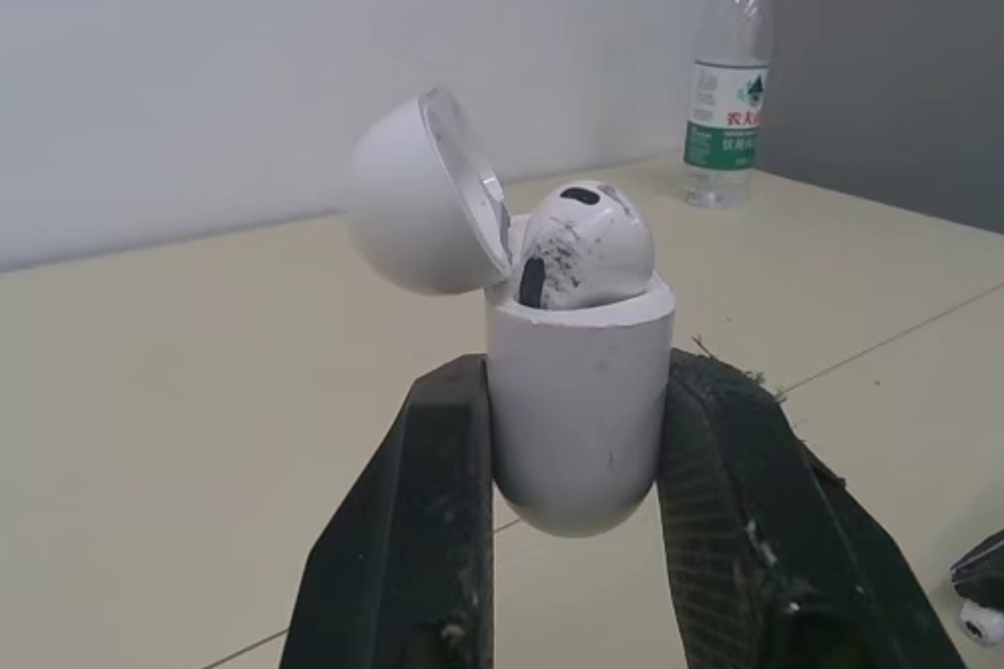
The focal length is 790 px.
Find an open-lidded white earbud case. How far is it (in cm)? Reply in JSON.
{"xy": [577, 294], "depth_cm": 7.9}
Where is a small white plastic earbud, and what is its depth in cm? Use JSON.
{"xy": [986, 625], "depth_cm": 25.7}
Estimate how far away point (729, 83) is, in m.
0.665
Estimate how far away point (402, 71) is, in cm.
66.3
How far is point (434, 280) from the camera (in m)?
0.080
